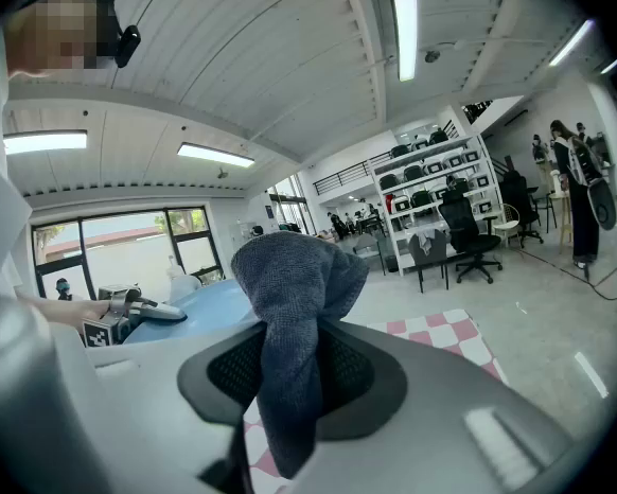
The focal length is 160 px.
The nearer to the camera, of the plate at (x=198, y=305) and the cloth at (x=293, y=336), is the cloth.
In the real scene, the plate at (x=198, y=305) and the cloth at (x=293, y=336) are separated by 0.30 m, point to point.
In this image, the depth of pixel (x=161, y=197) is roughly 2.29 m.
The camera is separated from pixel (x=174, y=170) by 2.08 m.
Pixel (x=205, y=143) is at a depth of 1.87 m.
